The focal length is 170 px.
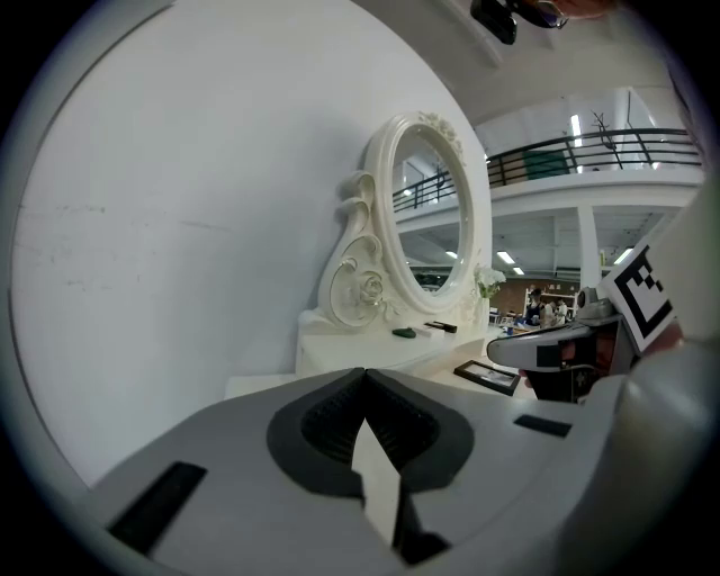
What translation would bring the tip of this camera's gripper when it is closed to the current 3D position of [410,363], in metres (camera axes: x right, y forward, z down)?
(0.060, 0.112, 0.056)

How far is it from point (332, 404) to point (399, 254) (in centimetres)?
32.8

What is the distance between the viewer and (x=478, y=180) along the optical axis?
0.735 meters

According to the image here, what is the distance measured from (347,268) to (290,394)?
24.8 cm

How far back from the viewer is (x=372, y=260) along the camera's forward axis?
341 mm

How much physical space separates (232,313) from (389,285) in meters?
0.311

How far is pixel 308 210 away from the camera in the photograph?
0.309m

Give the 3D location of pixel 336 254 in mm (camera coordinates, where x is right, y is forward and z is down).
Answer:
(-45, 305, -58)

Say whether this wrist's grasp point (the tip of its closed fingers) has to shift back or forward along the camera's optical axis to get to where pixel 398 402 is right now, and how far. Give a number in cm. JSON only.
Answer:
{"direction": "back", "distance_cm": 3.8}

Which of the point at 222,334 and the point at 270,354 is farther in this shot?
the point at 270,354

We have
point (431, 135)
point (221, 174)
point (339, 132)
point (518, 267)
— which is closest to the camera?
point (221, 174)

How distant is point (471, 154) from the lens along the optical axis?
2.316 ft

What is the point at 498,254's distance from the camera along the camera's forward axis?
148.30 inches

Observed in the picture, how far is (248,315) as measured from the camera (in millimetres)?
259

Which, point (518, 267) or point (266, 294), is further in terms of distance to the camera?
point (518, 267)

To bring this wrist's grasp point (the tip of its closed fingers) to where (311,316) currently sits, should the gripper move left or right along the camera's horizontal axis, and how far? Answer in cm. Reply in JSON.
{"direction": "left", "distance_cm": 9.5}

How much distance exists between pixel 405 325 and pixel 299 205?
36.1 centimetres

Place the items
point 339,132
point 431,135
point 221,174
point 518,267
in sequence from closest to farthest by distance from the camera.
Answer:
point 221,174
point 339,132
point 431,135
point 518,267

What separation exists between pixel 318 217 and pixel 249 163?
170 mm

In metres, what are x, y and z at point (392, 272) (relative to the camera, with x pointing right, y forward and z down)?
(0.066, 0.362, -0.029)

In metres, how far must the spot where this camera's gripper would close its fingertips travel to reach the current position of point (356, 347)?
0.157

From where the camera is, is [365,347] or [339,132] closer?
[365,347]

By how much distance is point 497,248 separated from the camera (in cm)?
374.5

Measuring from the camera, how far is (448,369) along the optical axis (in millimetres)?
380

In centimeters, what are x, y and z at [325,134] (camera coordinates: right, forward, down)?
(-8.1, 30.6, -34.7)

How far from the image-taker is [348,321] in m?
0.314

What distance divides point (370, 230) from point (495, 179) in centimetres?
392.4
